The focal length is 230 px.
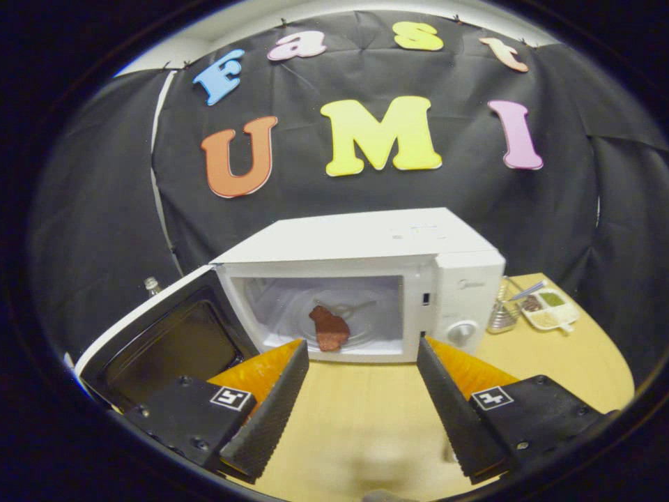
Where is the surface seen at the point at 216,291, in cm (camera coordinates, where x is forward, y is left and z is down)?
(30.4, 18.3, 6.9)

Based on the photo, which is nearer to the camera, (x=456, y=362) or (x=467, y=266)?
(x=456, y=362)

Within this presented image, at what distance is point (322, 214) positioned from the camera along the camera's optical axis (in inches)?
28.15

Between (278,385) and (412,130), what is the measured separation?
753 millimetres

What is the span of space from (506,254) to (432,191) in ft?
1.222

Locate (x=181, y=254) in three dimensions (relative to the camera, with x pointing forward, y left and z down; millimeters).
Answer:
(805, 669, 10)

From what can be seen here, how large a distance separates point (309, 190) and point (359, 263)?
50.1cm

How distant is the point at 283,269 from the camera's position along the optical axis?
296 millimetres

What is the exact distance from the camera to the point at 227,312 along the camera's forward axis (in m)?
0.318

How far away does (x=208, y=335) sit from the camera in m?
0.278

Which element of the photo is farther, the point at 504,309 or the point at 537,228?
the point at 537,228

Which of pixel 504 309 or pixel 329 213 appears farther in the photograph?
pixel 329 213

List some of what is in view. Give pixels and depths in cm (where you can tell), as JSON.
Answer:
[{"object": "food", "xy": [329, 329], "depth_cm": 41.8}, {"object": "tray", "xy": [552, 307]}]

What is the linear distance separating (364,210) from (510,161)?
54.5 cm

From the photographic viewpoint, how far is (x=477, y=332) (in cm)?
24.4

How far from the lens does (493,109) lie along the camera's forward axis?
1.499 ft

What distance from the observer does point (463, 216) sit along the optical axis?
61.8cm

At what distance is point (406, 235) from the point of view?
12.83 inches
